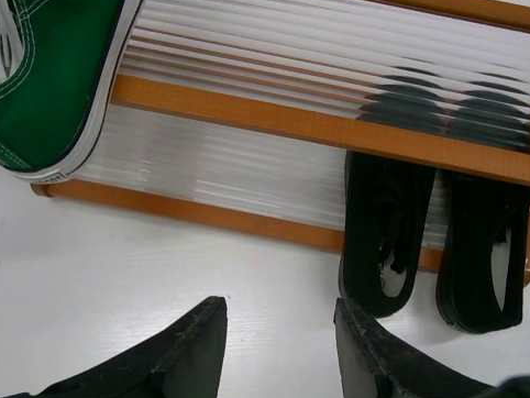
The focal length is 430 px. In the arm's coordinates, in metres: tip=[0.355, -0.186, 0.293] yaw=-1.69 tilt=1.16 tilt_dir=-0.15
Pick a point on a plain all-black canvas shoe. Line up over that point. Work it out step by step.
Plain all-black canvas shoe: at (389, 190)
Where the gripper would land: (275, 350)
Offset right in the picture ≈ 0.095 m
Offset up in the picture ≈ 0.125 m
Picture right, in the arm's axes = (cos(yaw), sin(yaw)) = (cos(-1.69), sin(-1.69)) = (-0.119, -0.993)
Picture up, in the arm's axes = (-sin(yaw), cos(yaw)) = (0.993, -0.119)
Move = offset right × picture right + offset up × picture up = 0.095 × (-0.119, -0.993) + 0.125 × (0.993, -0.119) = (0.113, -0.109) m
New position = tip + move = (0.355, -0.186) + (0.113, -0.109) = (0.468, -0.295) m
Distance to move = √(0.113² + (-0.109)²) = 0.157 m
Lined up already (within 0.02 m)? 0.157 ≥ 0.02, so no
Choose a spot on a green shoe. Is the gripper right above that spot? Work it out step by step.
Green shoe: at (35, 114)
Where the gripper would land: (275, 350)
Offset right in the picture ≈ -0.136 m
Offset up in the picture ≈ 0.117 m
Picture right, in the arm's axes = (cos(yaw), sin(yaw)) = (cos(-1.69), sin(-1.69)) = (-0.119, -0.993)
Picture up, in the arm's axes = (-sin(yaw), cos(yaw)) = (0.993, -0.119)
Move = offset right × picture right + offset up × picture up = -0.136 × (-0.119, -0.993) + 0.117 × (0.993, -0.119) = (0.132, 0.121) m
New position = tip + move = (0.355, -0.186) + (0.132, 0.121) = (0.487, -0.065) m
Distance to move = √(0.132² + 0.121²) = 0.179 m
Lined up (within 0.02 m)? 0.179 ≥ 0.02, so no
